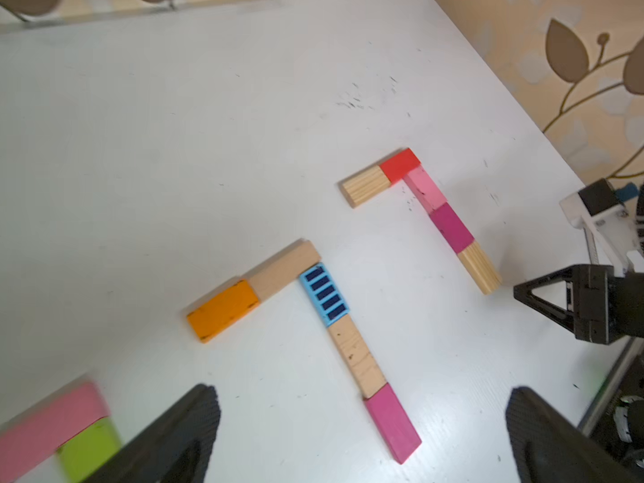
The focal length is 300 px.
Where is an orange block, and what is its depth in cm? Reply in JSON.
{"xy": [223, 310], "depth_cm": 27.7}
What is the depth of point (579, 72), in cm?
52.8
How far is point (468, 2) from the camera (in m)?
0.626
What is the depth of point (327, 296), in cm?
31.0
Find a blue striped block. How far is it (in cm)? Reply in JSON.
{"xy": [324, 295], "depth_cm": 31.0}
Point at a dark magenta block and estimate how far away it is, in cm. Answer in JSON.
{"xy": [449, 228], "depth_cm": 39.3}
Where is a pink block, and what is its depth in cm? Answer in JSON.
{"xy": [425, 191], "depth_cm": 40.3}
